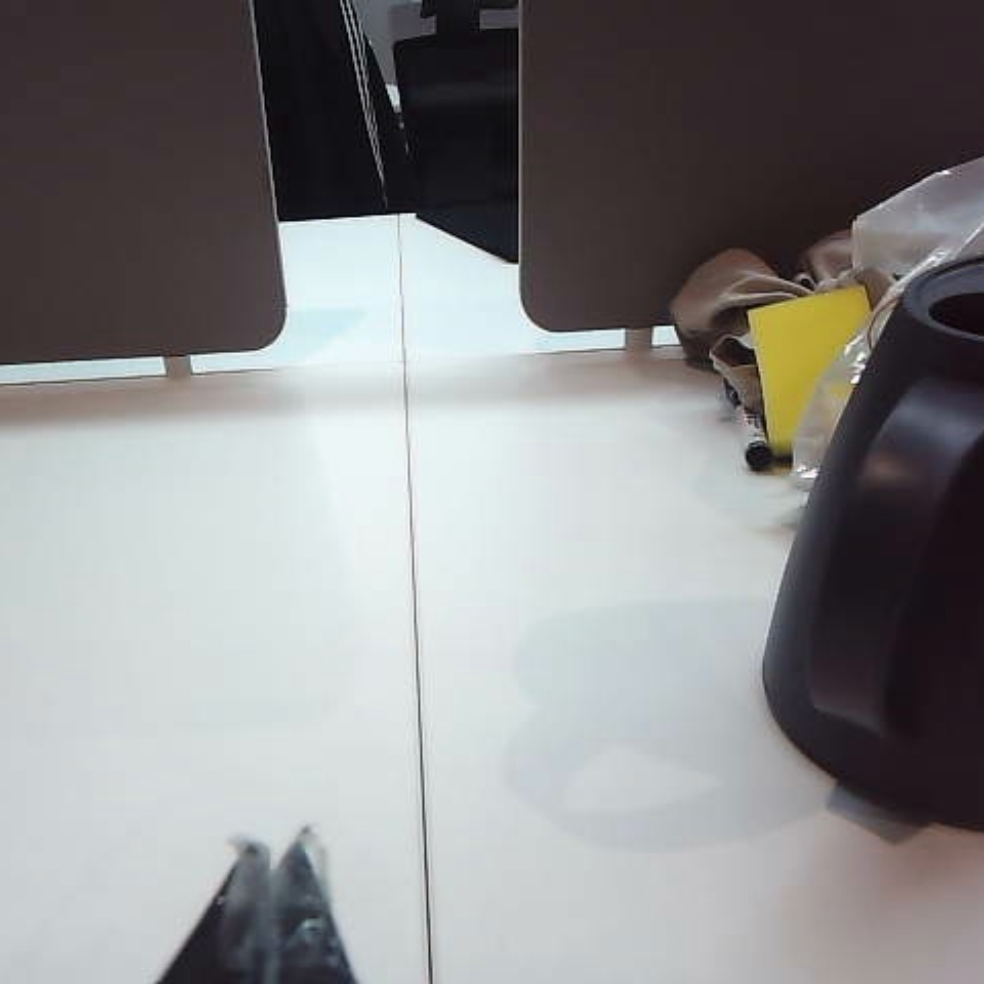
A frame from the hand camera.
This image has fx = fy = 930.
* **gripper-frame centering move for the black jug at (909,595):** 0.17 meters to the right, 0.09 meters down.
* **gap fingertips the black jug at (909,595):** 0.25 meters.
